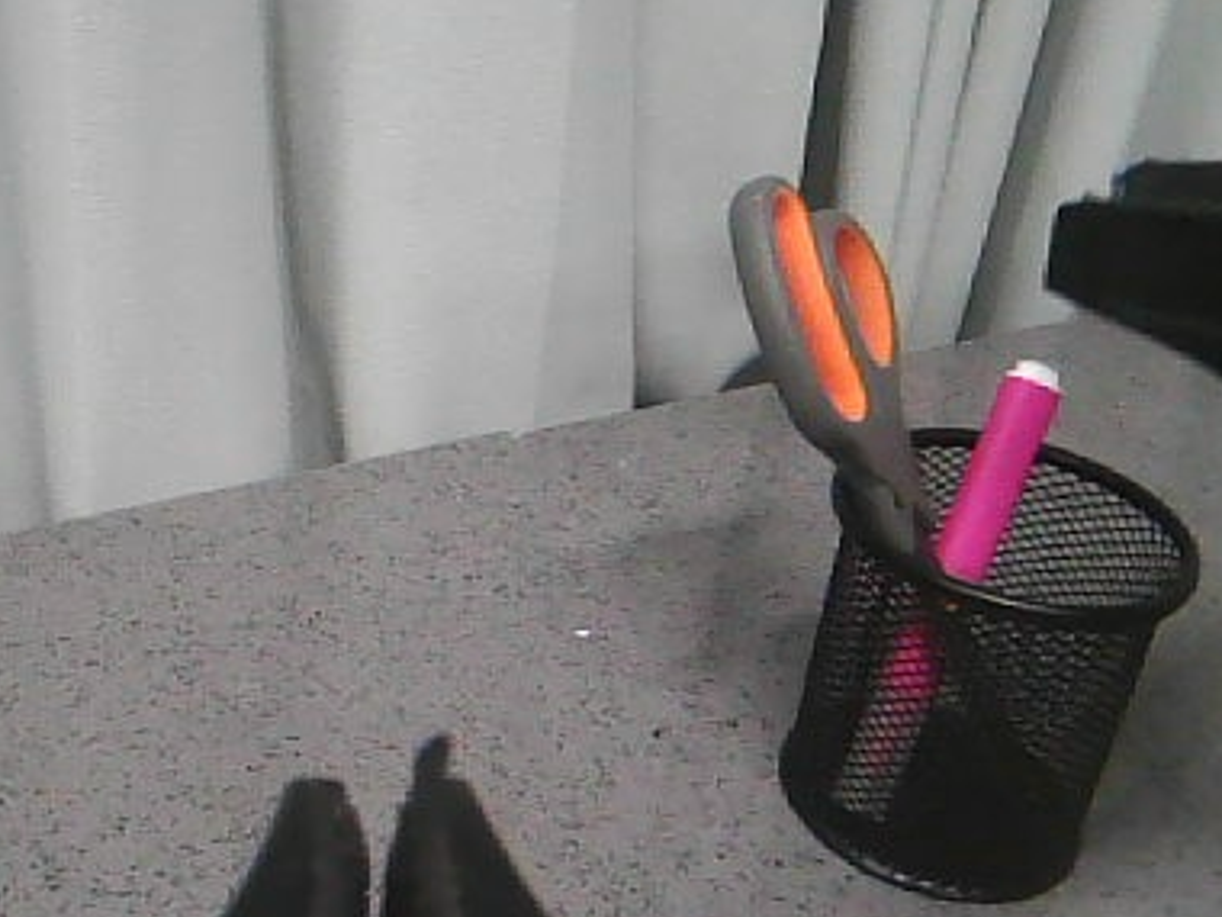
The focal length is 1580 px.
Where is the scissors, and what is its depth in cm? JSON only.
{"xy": [811, 271], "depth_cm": 39.6}
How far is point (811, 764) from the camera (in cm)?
43.5
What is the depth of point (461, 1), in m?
0.519
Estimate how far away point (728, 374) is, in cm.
70.7
